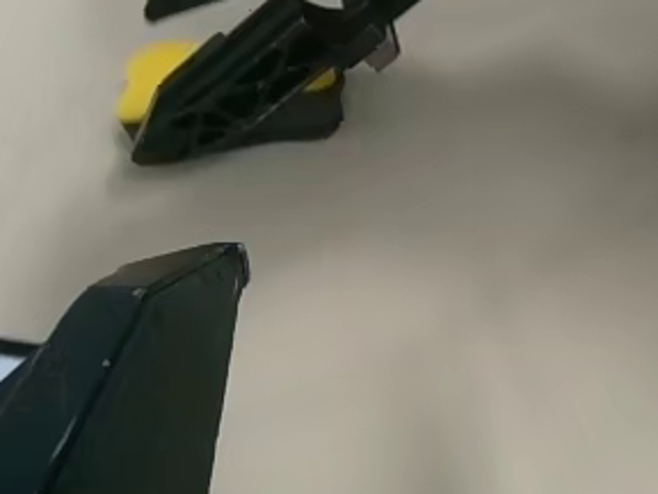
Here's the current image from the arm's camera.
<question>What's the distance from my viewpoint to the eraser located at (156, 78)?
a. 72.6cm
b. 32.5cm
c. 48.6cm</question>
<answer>b. 32.5cm</answer>
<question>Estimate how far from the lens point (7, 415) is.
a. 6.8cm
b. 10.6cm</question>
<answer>a. 6.8cm</answer>
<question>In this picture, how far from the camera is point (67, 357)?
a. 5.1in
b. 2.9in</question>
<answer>b. 2.9in</answer>
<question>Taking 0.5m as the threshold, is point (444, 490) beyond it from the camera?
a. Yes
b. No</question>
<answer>b. No</answer>
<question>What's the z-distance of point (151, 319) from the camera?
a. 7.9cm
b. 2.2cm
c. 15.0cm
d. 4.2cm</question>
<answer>a. 7.9cm</answer>
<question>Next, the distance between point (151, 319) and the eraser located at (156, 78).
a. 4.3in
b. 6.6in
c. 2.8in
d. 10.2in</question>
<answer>d. 10.2in</answer>
